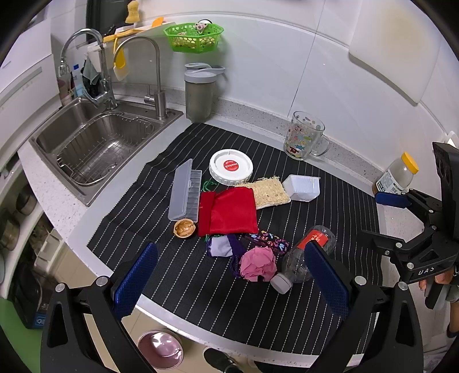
Query: Which is true of the grey shaker cup compared with the crumpled pink paper ball: it is farther from the camera, or it is closer to the camera?
Result: farther
Query: Would carrying the walnut shell to the steel sink near <95, 143> move it farther from the camera or closer to the camera?
Result: farther
Query: In the photo, is the white plastic tray near <302, 188> further right or further left than the red cloth pouch?
Result: right
Query: Is it left or right that the steel sink near <95, 143> needs to move in order to be horizontally centred in the image?
Result: right
Query: The walnut shell is fixed in place; which horizontal direction should the white plastic tray near <302, 188> be shifted to reach it?
Result: left
